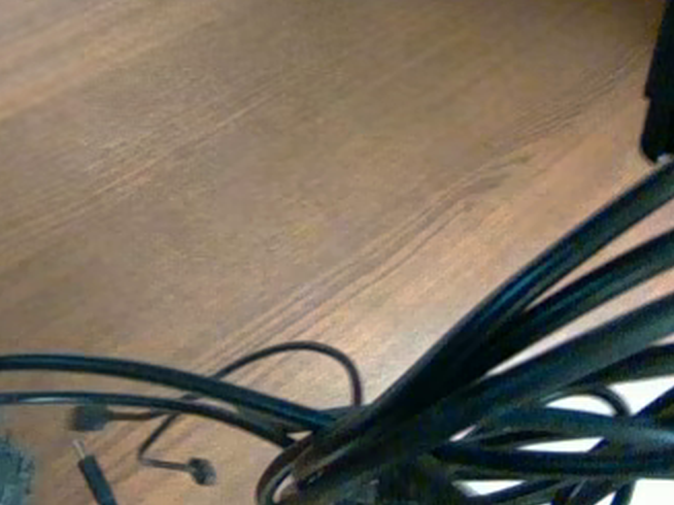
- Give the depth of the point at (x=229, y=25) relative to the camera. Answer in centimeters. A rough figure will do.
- About 60 cm from the camera.
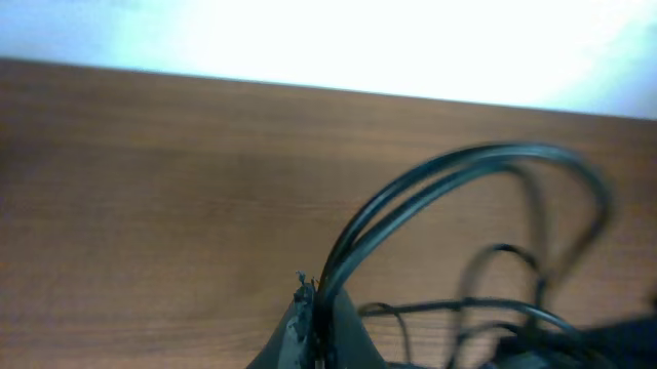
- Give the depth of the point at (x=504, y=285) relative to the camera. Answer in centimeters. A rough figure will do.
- About 47 cm from the camera.
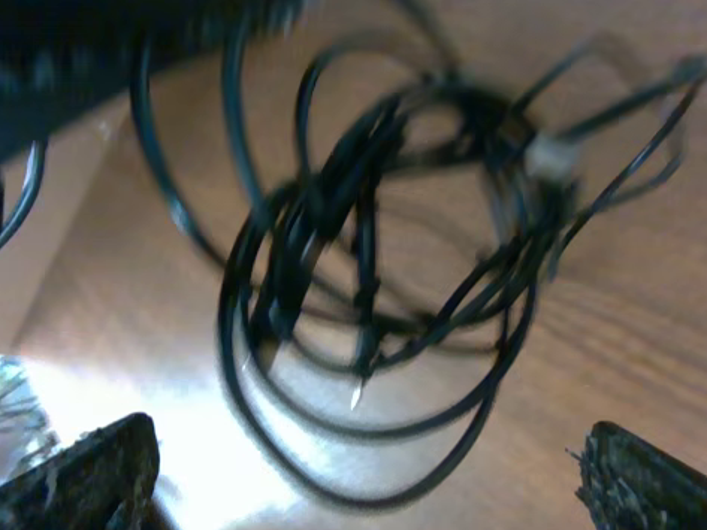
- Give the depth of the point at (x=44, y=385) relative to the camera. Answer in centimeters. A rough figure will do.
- About 69 cm from the camera.
